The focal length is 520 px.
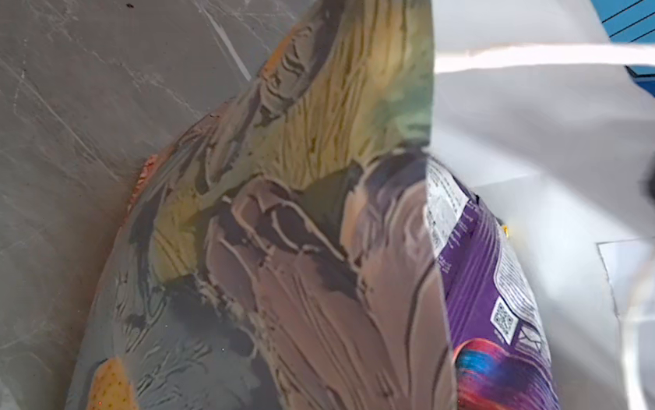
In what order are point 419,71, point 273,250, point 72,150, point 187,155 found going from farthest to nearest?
point 72,150 > point 187,155 > point 273,250 > point 419,71

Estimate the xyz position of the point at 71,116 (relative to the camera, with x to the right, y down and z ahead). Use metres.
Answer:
(-0.136, -0.045, 0.323)

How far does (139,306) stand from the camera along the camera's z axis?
0.548 ft

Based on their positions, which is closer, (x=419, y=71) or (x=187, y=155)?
(x=419, y=71)

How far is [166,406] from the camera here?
14.5cm

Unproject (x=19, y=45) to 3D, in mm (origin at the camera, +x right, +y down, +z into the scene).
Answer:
(-158, -78, 318)

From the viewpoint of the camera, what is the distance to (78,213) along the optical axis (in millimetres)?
312

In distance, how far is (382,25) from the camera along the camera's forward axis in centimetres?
9.6

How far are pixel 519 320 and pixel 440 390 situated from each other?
123 millimetres

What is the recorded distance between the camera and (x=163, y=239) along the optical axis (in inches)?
6.28

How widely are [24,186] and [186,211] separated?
7.50 inches

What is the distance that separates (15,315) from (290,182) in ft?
0.76

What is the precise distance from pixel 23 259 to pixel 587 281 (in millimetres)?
270

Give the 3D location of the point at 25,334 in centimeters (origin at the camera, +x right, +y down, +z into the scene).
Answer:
(-14.2, 6.0, 28.6)

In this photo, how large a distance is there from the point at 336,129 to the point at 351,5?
0.080 feet

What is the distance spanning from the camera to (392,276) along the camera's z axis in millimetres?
86

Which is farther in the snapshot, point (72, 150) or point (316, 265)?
point (72, 150)

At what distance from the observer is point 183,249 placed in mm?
147

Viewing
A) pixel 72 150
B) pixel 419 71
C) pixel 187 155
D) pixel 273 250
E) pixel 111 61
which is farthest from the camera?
pixel 111 61

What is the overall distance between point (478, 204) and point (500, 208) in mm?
17

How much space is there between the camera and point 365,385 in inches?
3.56

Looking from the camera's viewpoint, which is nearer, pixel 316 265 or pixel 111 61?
pixel 316 265

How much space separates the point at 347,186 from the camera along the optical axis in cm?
9.6
